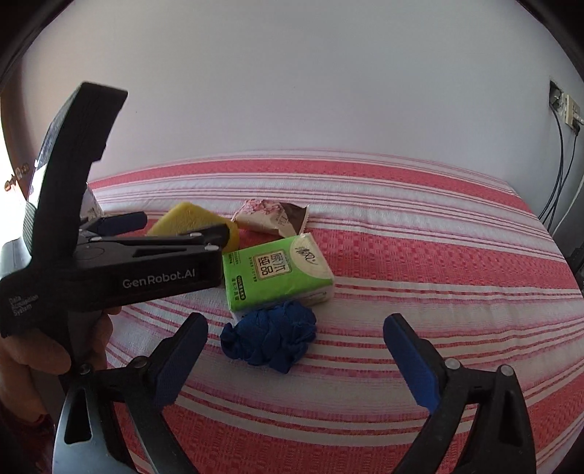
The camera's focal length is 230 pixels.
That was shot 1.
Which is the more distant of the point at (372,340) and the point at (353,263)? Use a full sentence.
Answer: Comparing the point at (372,340) with the point at (353,263), the object at greater depth is the point at (353,263).
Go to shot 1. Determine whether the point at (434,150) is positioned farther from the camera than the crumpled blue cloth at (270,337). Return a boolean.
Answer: True
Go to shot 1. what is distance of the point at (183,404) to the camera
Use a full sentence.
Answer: The estimated depth of the point at (183,404) from the camera is 0.099 meters.
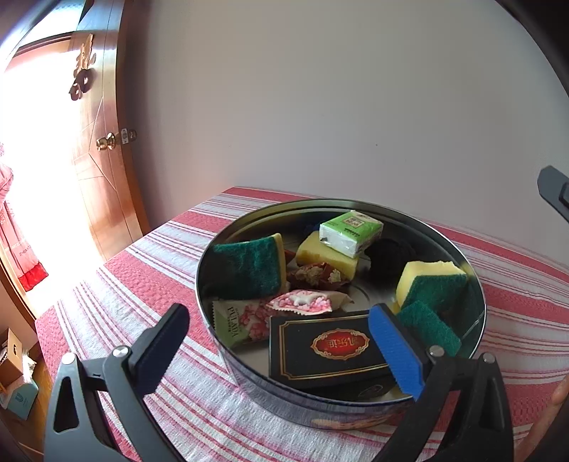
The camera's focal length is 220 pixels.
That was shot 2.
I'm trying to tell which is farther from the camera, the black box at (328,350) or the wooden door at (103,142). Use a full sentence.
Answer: When the black box at (328,350) and the wooden door at (103,142) are compared by camera distance, the farther is the wooden door.
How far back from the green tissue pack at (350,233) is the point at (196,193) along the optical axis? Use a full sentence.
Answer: Measured from the camera, the point at (196,193) sits behind the green tissue pack at (350,233) by 0.427 meters.
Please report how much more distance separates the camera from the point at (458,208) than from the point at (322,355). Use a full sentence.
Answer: Behind the point at (322,355), at a greater camera distance, sits the point at (458,208), by 0.231 meters.
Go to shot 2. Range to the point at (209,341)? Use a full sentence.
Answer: The point at (209,341) sits 0.173 meters from the camera.
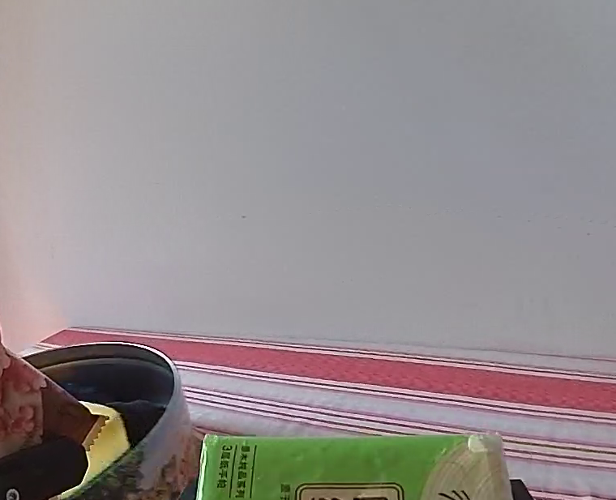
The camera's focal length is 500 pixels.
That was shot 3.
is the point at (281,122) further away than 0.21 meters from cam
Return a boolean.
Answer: True
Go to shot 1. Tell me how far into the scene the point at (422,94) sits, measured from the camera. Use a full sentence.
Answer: The point at (422,94) is at a depth of 0.251 meters.
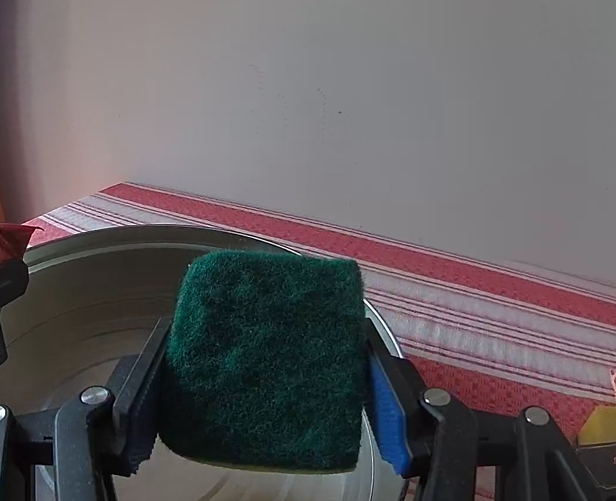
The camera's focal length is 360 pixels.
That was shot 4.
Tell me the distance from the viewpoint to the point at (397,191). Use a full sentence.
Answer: The depth of the point at (397,191) is 0.405 meters.
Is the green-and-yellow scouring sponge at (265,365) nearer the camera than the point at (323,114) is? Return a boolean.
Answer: True
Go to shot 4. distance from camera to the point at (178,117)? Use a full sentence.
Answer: The point at (178,117) is at a depth of 0.456 meters.
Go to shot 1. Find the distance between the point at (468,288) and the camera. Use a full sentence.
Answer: Judging by eye, the point at (468,288) is 0.143 meters from the camera.
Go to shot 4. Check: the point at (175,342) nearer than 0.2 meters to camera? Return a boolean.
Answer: True
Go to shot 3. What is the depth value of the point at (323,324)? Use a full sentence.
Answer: The camera sees the point at (323,324) at a depth of 0.491 meters.
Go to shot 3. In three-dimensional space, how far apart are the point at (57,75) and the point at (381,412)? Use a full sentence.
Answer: The estimated distance from the point at (381,412) to the point at (57,75) is 0.579 meters.
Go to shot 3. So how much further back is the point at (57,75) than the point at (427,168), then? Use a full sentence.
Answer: The range offset of the point at (57,75) beyond the point at (427,168) is 0.171 meters.
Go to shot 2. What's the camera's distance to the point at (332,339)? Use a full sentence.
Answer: The camera sees the point at (332,339) at a depth of 0.118 meters.
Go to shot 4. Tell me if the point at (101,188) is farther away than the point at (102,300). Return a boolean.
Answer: True
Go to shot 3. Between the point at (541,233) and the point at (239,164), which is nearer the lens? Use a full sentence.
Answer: Of the two, the point at (239,164) and the point at (541,233), the one nearest the camera is the point at (541,233).
